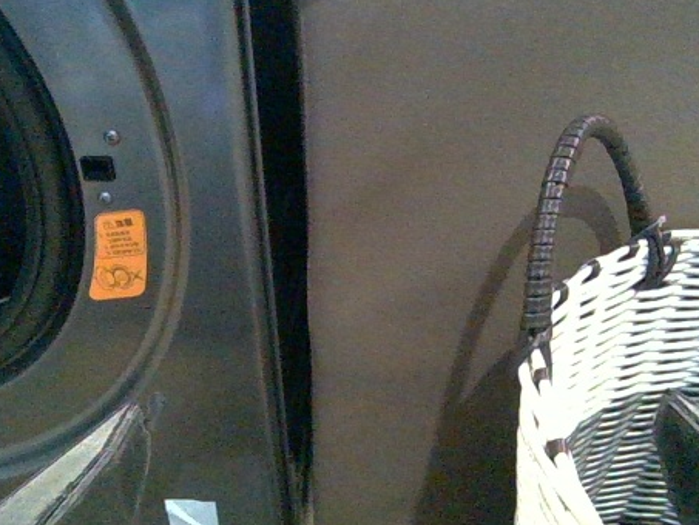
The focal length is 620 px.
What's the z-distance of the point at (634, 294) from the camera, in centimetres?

36.3 cm.

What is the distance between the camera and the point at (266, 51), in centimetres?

34.1 cm.

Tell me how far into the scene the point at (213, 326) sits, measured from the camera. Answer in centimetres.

40.5 cm.

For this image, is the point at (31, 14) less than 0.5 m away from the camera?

Yes.

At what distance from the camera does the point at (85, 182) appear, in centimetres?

35.7 cm.

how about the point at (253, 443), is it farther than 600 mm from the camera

No.

